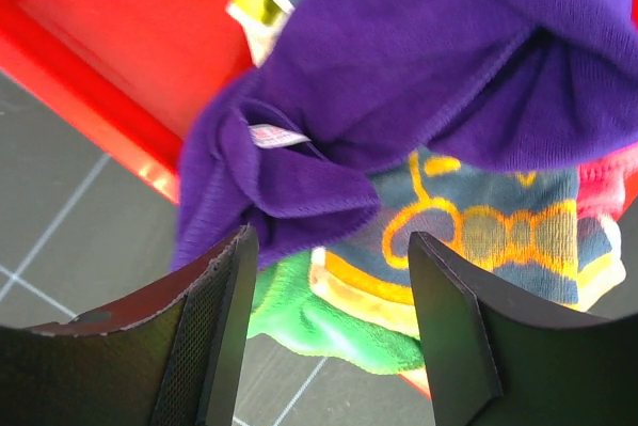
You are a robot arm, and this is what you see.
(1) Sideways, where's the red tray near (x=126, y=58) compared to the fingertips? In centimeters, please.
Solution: left by 14.0 centimeters
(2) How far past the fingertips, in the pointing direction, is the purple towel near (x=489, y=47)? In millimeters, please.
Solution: 85 millimeters
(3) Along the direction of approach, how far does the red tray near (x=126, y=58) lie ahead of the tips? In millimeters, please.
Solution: 165 millimeters
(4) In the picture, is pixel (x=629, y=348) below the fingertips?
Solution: yes
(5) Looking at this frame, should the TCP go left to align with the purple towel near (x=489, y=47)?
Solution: no
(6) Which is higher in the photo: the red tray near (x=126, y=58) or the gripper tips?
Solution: the red tray near (x=126, y=58)
